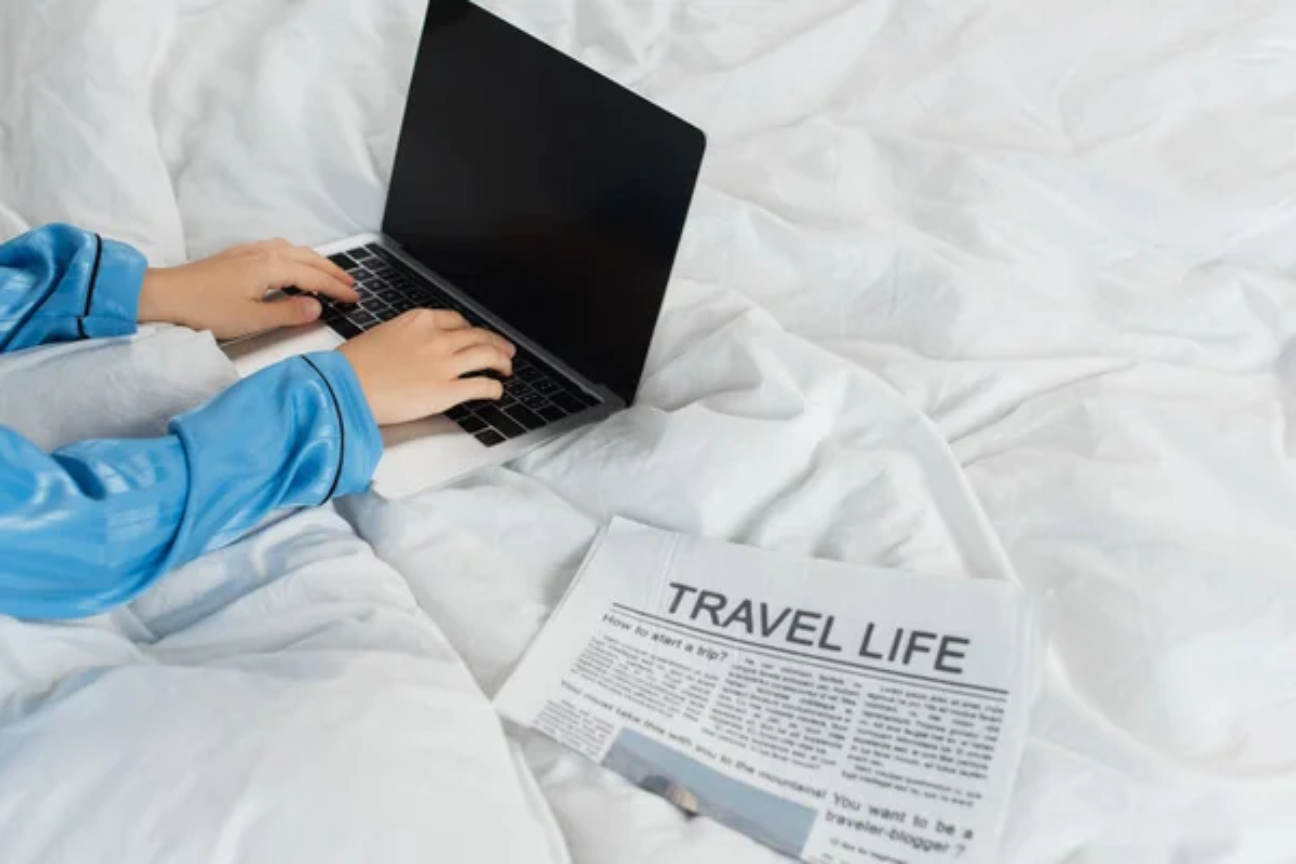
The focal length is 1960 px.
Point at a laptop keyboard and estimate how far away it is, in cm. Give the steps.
Pixel: (420, 292)
Endpoints: (329, 258), (558, 420)
Span in pixels = √((558 − 329)² + (420 − 258)²) = 281 px
Real span ≈ 23.0 cm
Distance = focal length × real span ÷ span in pixels = 1960 × 23.0 ÷ 281 = 160.4 cm
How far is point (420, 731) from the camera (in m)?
1.235
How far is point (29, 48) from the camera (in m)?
1.837
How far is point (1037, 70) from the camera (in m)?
1.825
